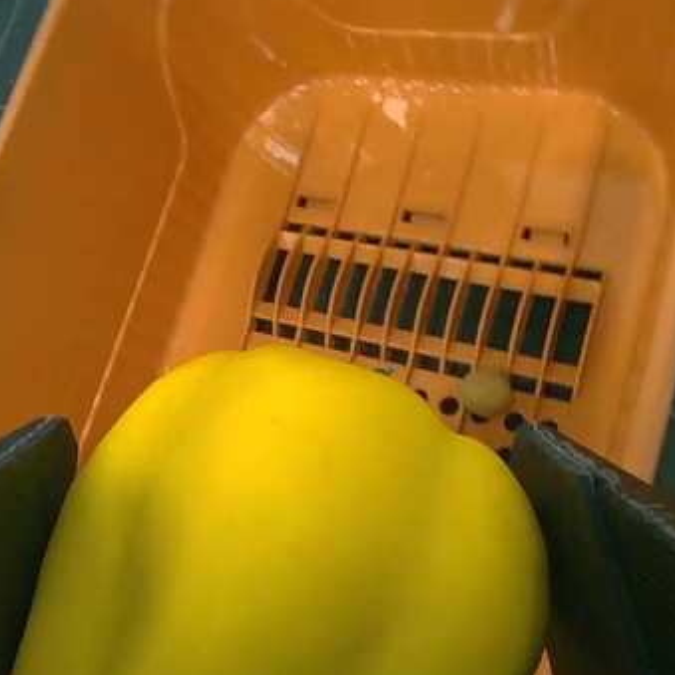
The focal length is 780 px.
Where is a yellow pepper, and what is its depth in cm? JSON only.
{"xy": [287, 620], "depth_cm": 9.3}
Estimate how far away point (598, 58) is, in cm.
35.4
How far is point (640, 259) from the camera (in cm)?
35.7
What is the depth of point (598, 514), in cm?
10.6
